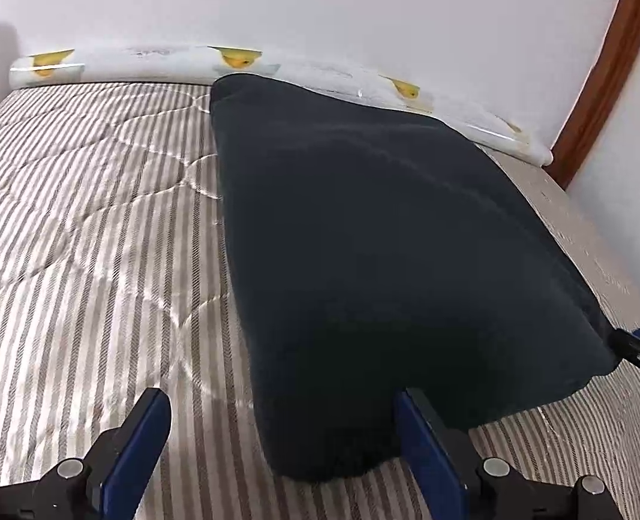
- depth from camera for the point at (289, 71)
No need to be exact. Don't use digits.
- forty-three centimetres
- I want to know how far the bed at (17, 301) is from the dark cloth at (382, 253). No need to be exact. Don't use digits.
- twenty centimetres
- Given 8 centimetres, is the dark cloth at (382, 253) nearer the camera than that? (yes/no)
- no
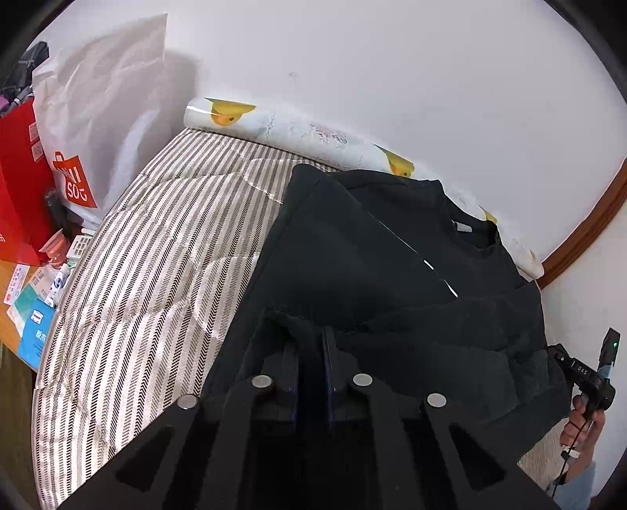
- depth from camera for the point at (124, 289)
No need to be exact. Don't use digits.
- thirteen centimetres
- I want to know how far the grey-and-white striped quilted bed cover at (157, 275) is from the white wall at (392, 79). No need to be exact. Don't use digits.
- thirty-five centimetres
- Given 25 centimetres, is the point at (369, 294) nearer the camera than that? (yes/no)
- yes
